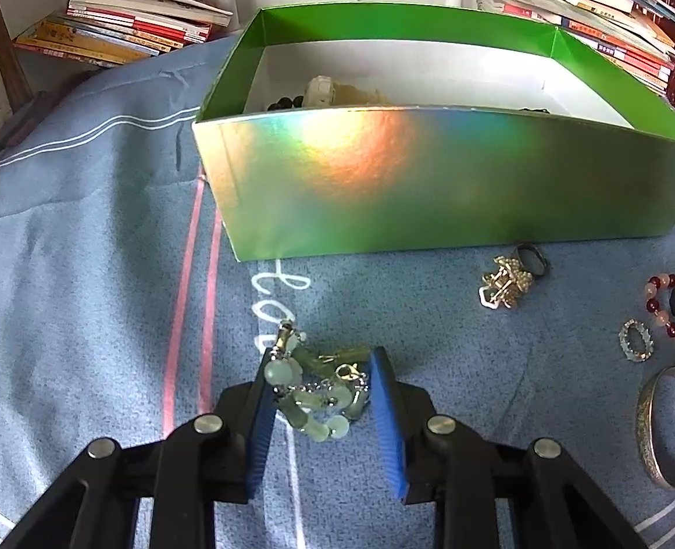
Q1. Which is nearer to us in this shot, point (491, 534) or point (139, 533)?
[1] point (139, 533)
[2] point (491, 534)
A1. [2]

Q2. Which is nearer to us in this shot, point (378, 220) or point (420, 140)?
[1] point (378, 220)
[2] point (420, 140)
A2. [2]

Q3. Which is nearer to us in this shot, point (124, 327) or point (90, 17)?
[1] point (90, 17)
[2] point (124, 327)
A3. [2]

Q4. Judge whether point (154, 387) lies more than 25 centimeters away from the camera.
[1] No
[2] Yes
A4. [1]

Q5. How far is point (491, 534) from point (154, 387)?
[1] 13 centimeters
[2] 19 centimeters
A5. [1]

